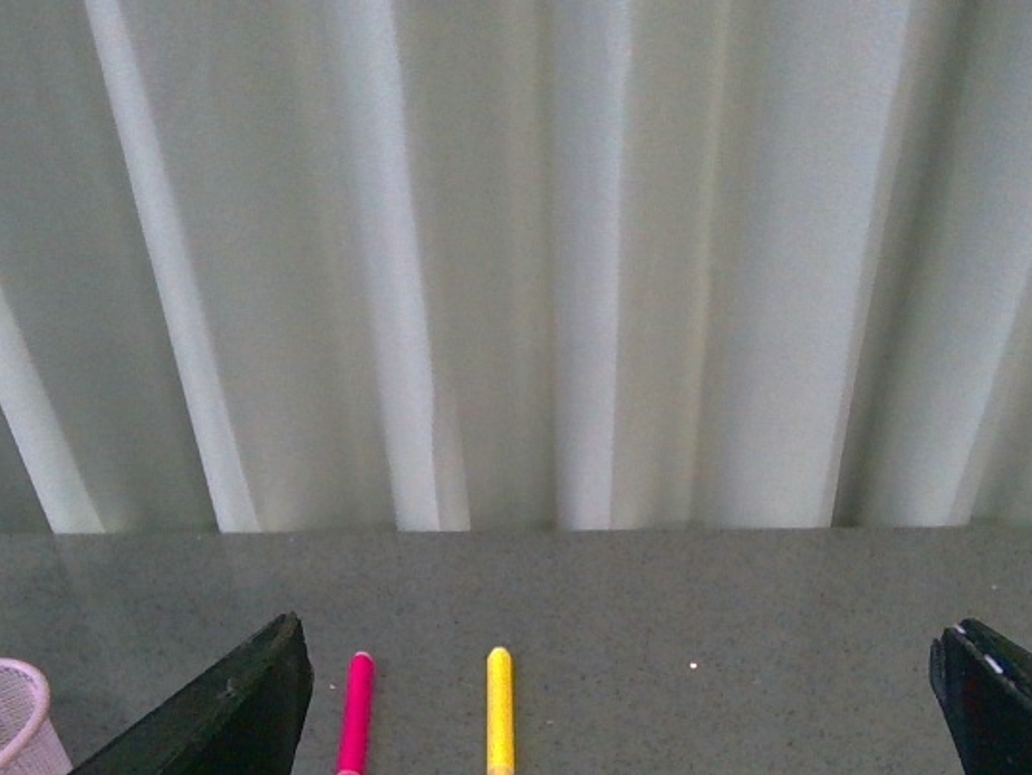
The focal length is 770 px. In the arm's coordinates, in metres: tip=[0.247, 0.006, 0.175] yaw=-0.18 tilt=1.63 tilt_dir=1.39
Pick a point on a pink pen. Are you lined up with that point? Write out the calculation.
Pink pen: at (351, 747)
Spot straight below the gripper: below the image
Gap right in the image ≈ -0.128 m
Gap up in the image ≈ 0.236 m
Image right, in the arm's axes = (cos(yaw), sin(yaw)) = (cos(-0.18), sin(-0.18)) = (0.984, -0.179)
Image up, in the arm's axes = (-sin(yaw), cos(yaw)) = (0.179, 0.984)
Move = gap right × image right + gap up × image up = -0.128 × (0.984, -0.179) + 0.236 × (0.179, 0.984) = (-0.084, 0.255) m
Target = tip + move = (0.247, 0.006) + (-0.084, 0.255) = (0.163, 0.261) m
Length of the move = √((-0.084)² + 0.255²) = 0.268 m
Lined up (within 0.02 m)? 0.268 ≥ 0.02, so no
